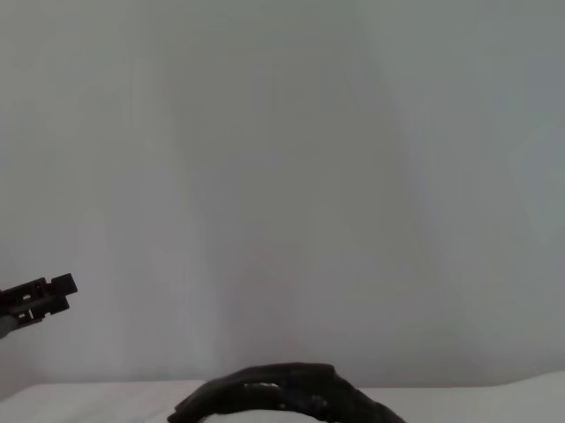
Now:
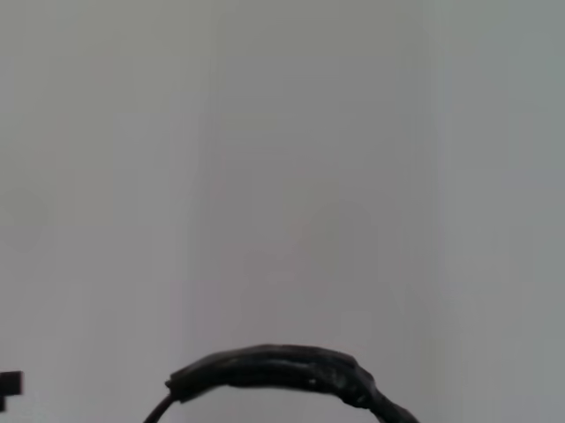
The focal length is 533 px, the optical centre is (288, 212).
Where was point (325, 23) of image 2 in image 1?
out of view
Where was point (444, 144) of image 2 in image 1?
out of view
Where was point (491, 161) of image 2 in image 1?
out of view
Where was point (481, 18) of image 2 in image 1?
out of view
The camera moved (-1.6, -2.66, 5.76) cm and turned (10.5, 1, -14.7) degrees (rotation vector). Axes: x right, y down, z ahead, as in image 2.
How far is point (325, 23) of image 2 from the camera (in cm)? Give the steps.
Match in image 1: out of view, so can't triangulate
Estimated depth ≈ 38.3 cm
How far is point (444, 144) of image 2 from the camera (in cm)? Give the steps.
Match in image 1: out of view, so can't triangulate
Estimated depth ≈ 35.7 cm
